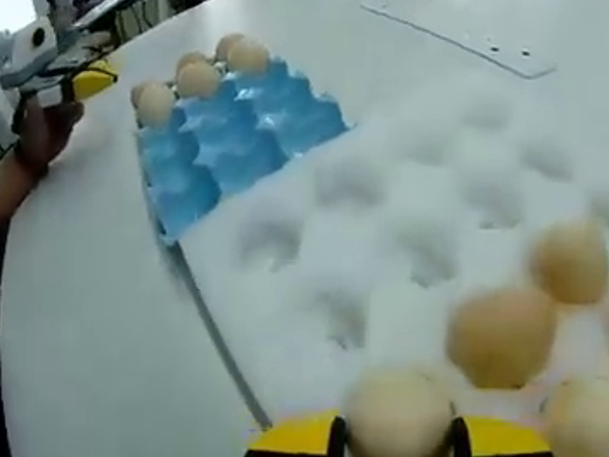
**Camera-to-point at (561, 189) range, in centimetres?**
15.5 centimetres.

**Work out whether the point at (448, 447) or the point at (419, 199) is the more distant one.**
The point at (419, 199).

**How much distance separates the camera from the point at (575, 412), in centimetres?**
8.3 centimetres.

**which one closer to camera, the point at (248, 369) or the point at (225, 224)?**
The point at (248, 369).

**How far does the point at (341, 199) lie from the point of view of this shot, in centimetres?**
18.5 centimetres.

